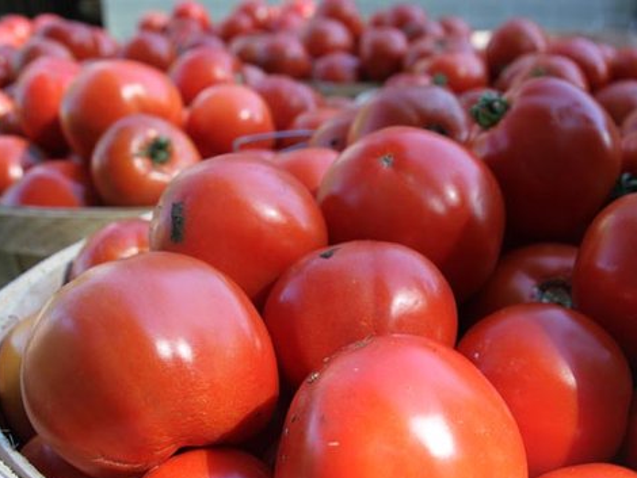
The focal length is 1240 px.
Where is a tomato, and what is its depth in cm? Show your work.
Location: (147, 366)
Endpoints: (25, 396), (269, 336)
Size in the image = sqrt((269 - 25)^2 + (396 - 336)^2) = 251 px
True size: about 8.2 cm
Depth = focal length * true size / size in the image = 1240 * 8.2 / 251 = 40.5 cm
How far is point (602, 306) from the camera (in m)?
0.471
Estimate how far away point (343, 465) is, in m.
0.365
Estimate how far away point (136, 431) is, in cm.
39.9
